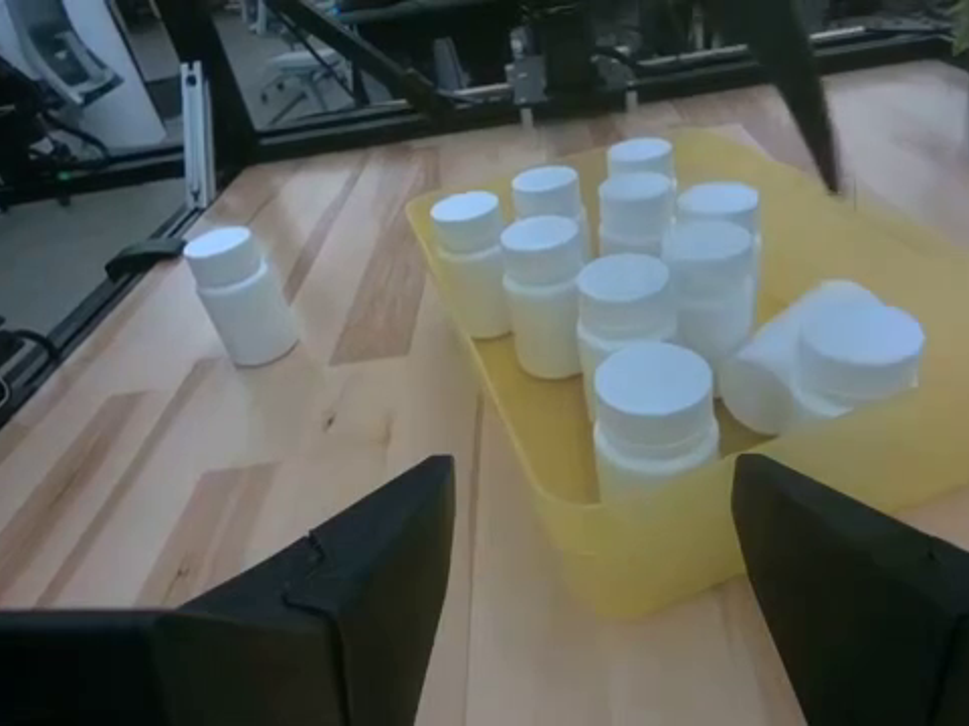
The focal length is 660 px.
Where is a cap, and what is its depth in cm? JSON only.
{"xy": [465, 214], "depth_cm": 32.5}
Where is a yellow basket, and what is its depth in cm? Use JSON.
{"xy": [649, 545], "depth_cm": 19.0}
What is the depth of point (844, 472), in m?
0.200
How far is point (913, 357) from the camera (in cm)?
19.3
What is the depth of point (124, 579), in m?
0.262
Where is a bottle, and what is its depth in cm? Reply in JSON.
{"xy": [542, 238], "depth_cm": 28.9}
